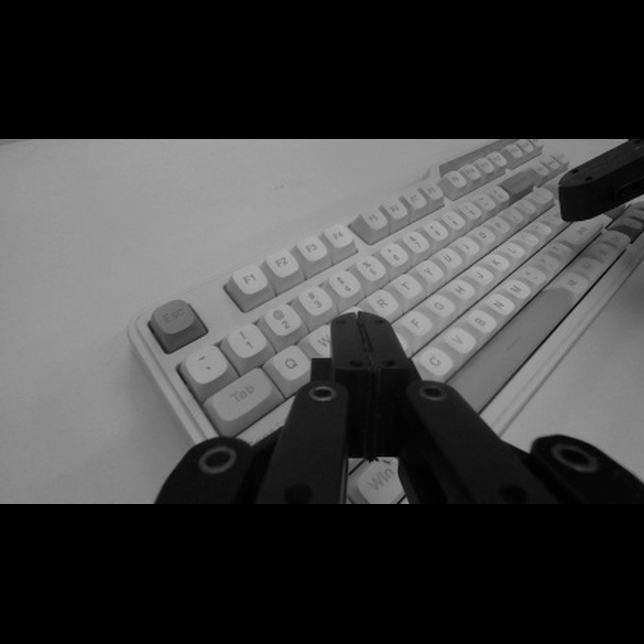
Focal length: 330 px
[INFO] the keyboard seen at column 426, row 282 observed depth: 17.8 centimeters
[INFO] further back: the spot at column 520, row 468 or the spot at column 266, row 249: the spot at column 266, row 249
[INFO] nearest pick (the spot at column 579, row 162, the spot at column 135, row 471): the spot at column 135, row 471
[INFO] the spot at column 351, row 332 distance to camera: 8.8 centimeters
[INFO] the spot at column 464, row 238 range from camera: 20.3 centimeters
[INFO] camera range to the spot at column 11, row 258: 20.2 centimeters
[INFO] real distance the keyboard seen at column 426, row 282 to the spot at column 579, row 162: 31.6 centimeters
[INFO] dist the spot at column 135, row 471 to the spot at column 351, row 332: 11.5 centimeters
